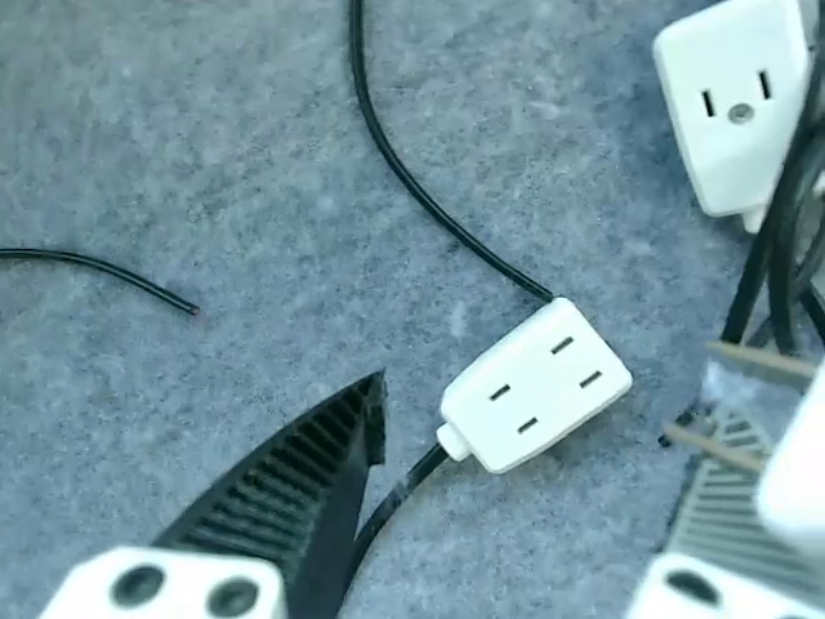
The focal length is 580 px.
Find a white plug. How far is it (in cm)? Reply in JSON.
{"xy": [551, 374], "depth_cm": 15.6}
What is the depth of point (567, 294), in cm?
17.5
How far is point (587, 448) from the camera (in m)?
0.179
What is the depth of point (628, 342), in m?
0.173
